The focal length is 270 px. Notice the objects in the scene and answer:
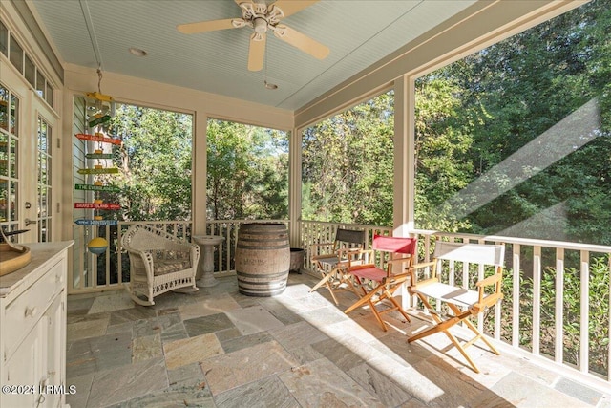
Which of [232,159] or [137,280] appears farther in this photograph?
[232,159]

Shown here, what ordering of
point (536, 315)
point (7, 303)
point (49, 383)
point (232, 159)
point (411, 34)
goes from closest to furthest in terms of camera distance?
point (7, 303) → point (49, 383) → point (536, 315) → point (411, 34) → point (232, 159)

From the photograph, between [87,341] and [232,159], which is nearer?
[87,341]

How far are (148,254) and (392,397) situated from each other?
263 cm

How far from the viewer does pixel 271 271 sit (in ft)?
10.5

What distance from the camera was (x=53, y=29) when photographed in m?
2.55

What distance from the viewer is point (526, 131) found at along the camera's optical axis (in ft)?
16.1

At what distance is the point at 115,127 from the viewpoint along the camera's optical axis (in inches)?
246

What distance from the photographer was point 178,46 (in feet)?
9.34

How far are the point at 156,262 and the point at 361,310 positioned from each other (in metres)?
2.43

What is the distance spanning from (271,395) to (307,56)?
3.19 m

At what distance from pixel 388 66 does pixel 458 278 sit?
4034mm

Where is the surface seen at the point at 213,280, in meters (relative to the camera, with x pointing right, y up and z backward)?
(-1.30, -1.08, -3.78)

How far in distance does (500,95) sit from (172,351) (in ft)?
21.8

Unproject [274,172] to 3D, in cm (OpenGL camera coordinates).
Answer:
(-79, 80, -686)

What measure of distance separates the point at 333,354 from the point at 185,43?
3256 mm

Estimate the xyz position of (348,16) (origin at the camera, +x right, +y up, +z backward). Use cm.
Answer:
(39, 166, -239)

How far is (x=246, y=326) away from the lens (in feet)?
8.12

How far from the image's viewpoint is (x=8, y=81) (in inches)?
74.8

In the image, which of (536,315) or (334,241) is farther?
(334,241)

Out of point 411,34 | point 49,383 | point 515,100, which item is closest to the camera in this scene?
point 49,383

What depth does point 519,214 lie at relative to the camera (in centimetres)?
482

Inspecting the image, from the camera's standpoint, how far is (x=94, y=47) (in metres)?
2.85
